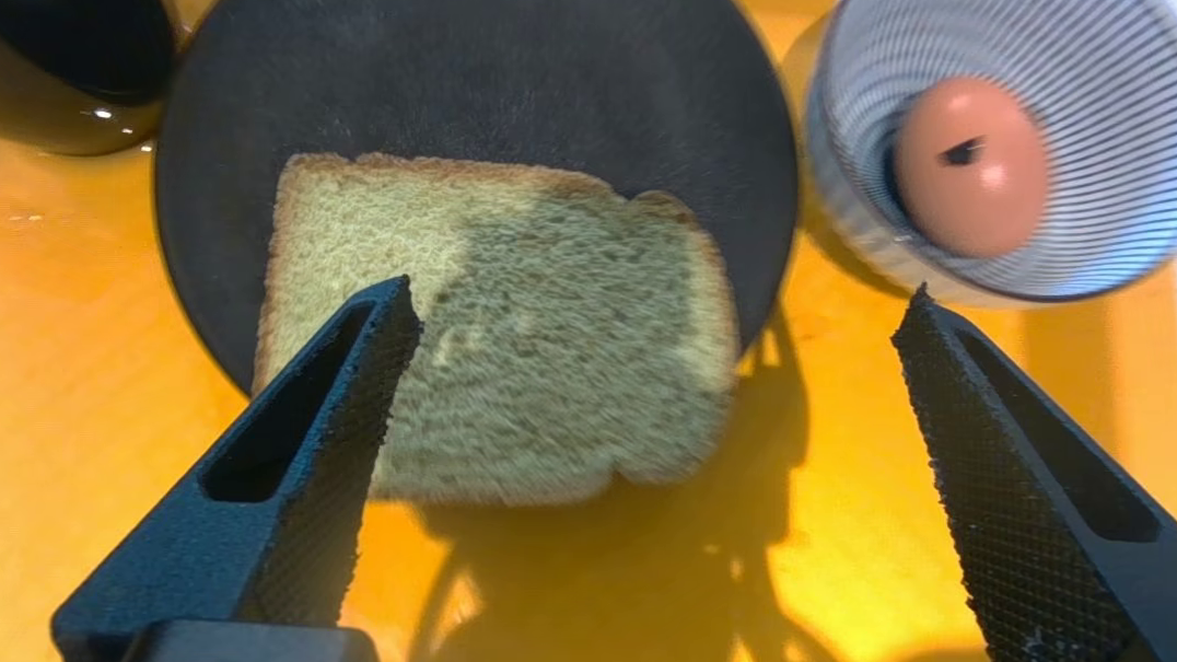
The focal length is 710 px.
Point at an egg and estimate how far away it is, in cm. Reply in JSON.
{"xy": [970, 167], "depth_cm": 21.0}
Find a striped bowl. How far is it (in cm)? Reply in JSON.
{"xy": [1125, 139], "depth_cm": 21.5}
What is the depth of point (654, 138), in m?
0.234
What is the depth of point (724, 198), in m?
0.229
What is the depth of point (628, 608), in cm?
22.1
